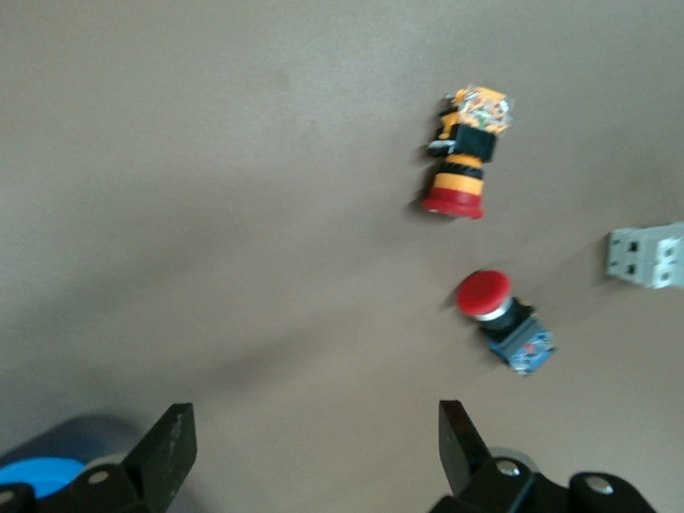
Q1. Estimate the distance that separates the red-and-orange striped switch at pixel (462, 165) and the point at (546, 295). Reply in plain English.
A1. My estimate is 14.1 centimeters.

Q2. Could you figure out which of the white plastic block at pixel (648, 257) and the point at (145, 497) is farther away? Reply in plain English.
A2. That would be the white plastic block at pixel (648, 257).

Q3. Quick one: depth of the red-and-orange striped switch at pixel (462, 165)? Reply in plain English.
A3. Roughly 25.2 centimeters.

Q4. Could you estimate how far the red-capped push button at pixel (502, 317) is from the camera? Reply in plain English.
A4. Depth: 28.1 centimeters.

Q5. Can you tell if the point at (164, 224) is closer to the camera than the point at (546, 295)? (Y/N)
A5. Y.

